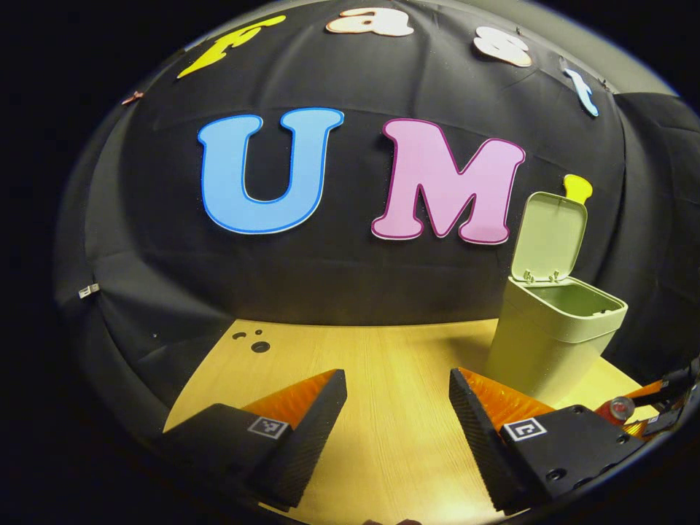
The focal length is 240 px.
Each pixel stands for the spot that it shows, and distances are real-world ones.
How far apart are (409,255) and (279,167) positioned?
365mm

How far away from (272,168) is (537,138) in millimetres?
648

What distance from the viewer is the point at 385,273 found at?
55.0cm

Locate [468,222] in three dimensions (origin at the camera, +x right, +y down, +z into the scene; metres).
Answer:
(0.269, -0.108, 0.481)

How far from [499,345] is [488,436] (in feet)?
1.338

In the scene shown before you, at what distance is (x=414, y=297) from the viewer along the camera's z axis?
22.98 inches

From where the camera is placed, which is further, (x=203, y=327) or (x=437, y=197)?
(x=203, y=327)

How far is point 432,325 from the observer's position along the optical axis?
647mm

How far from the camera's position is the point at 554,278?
1.153 ft

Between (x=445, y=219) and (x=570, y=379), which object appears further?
(x=445, y=219)

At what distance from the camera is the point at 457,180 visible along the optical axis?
1.449 ft

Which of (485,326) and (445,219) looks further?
(485,326)

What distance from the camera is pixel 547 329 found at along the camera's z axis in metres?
0.230

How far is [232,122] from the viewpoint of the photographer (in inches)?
14.78

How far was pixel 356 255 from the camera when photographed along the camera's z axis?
0.528 m

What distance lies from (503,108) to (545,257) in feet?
1.399

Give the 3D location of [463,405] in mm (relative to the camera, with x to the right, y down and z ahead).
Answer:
(58, 91, 95)

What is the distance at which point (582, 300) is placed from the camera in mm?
297

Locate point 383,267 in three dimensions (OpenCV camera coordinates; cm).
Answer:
(7.9, 1.2, 54.2)

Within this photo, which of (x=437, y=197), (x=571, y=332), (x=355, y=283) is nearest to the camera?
(x=571, y=332)

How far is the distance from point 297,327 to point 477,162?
690mm

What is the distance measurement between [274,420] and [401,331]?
0.604 meters

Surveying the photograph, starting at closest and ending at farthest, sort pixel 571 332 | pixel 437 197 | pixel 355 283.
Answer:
1. pixel 571 332
2. pixel 437 197
3. pixel 355 283
